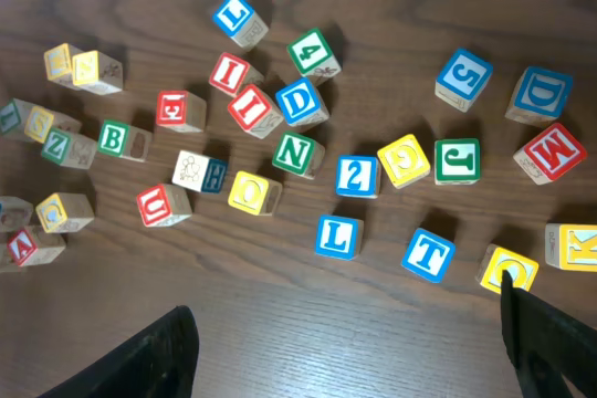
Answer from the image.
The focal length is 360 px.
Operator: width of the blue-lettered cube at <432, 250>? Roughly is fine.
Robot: 3 cm
